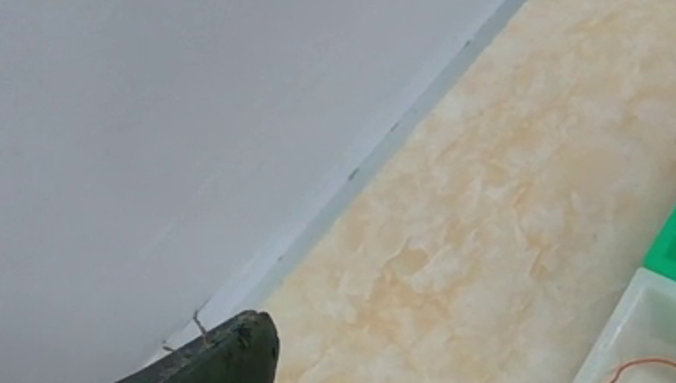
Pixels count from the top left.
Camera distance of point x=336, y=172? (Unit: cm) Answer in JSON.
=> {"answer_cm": 67.5}
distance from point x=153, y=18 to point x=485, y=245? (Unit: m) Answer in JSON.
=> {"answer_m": 0.278}
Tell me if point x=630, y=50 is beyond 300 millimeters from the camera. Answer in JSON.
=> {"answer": true}
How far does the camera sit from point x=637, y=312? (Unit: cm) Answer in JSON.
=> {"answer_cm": 43.4}
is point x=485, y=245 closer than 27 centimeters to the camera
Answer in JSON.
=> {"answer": false}
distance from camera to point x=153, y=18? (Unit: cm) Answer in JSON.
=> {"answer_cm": 51.6}
